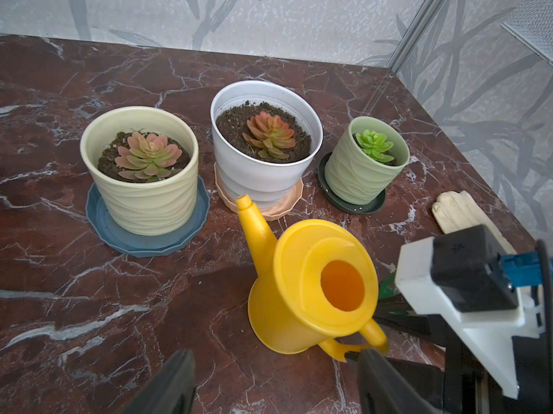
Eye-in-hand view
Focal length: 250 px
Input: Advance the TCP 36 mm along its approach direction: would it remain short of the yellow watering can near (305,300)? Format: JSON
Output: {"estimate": true}
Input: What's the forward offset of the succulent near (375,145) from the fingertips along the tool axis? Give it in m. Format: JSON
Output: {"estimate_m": 0.32}
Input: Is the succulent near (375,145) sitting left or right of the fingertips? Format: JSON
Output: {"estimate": "right"}
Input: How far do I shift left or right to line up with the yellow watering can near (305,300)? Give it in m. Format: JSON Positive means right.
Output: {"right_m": 0.02}
